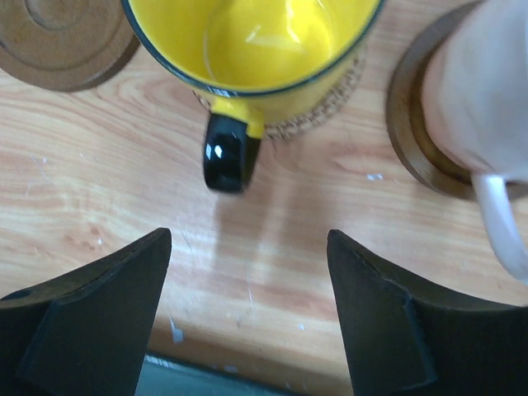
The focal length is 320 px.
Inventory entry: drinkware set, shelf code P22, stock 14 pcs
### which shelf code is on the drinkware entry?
The shelf code is P22.

### Which side would I find the dark coaster at x=408, y=124 on relative to my fingers, left or right?
Right.

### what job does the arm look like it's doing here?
placing cups on coasters, or picking them up

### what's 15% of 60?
15% of 60 is 9.

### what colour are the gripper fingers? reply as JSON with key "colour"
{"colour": "black"}

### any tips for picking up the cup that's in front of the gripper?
grip gently, keep it upright

